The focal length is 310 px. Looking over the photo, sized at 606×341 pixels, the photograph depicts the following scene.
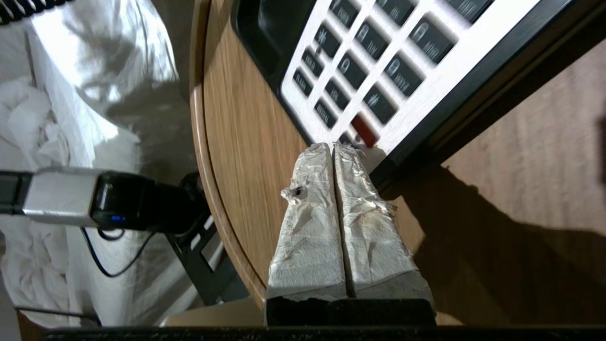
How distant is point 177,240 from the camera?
0.555m

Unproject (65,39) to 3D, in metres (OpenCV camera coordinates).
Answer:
(-0.314, -0.176, 0.401)

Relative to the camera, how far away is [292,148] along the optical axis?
219mm

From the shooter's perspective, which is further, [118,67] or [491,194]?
[118,67]

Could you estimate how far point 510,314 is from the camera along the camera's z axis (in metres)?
0.133

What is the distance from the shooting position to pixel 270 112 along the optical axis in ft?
0.776

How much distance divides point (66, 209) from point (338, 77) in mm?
432

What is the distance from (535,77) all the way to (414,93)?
0.048m

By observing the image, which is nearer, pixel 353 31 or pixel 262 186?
pixel 353 31

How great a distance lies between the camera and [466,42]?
97mm

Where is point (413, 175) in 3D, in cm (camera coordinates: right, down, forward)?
(5.6, 0.2, 15.5)

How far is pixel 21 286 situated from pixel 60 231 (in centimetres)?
25.3

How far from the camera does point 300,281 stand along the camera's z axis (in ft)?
0.229

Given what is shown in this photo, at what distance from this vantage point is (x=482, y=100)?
0.106 metres

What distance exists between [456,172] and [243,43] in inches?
5.85

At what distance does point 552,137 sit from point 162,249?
76.0cm

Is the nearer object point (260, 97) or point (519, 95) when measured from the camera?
point (519, 95)

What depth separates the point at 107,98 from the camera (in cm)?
45.9

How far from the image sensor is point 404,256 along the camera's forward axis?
0.074 meters

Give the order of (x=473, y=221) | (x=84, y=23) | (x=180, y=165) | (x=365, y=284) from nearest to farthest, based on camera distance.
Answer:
(x=365, y=284), (x=473, y=221), (x=84, y=23), (x=180, y=165)

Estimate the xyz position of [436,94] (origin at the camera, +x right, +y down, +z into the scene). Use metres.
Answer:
(0.047, -0.028, 0.108)

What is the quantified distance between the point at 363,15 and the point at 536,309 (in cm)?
14.0

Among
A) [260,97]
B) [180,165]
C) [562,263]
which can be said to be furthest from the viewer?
[180,165]
